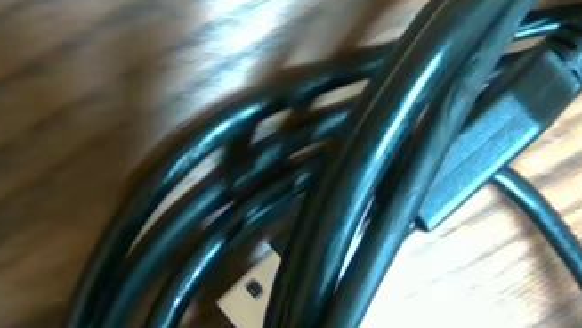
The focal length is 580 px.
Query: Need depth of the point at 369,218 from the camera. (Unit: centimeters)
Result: 7.8
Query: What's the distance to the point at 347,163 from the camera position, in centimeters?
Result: 7.7
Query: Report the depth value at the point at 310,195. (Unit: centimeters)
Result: 8.1
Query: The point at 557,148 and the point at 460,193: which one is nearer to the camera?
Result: point at 460,193
